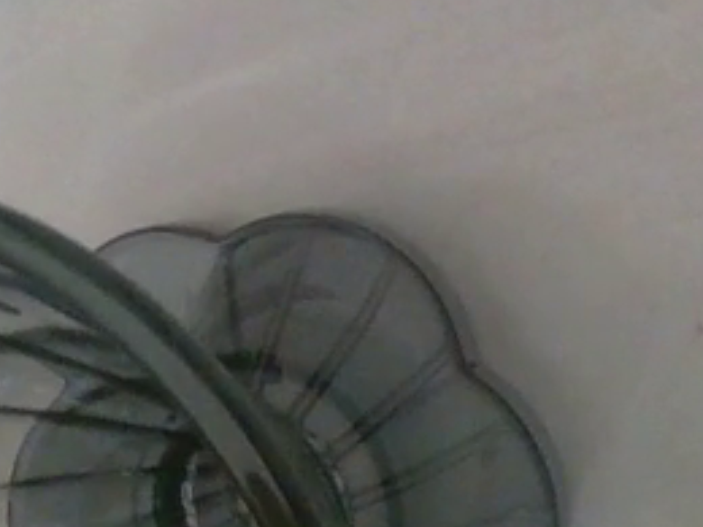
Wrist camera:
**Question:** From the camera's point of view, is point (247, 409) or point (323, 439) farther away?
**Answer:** point (323, 439)

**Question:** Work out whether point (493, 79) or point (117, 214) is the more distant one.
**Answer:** point (117, 214)

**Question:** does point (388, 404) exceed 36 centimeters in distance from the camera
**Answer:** no

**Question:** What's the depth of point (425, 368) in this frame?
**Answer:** approximately 16.2 centimeters

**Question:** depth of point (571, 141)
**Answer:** approximately 15.2 centimeters

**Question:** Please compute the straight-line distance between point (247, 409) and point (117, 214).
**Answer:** approximately 10.6 centimeters

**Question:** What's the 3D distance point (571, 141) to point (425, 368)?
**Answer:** approximately 4.0 centimeters

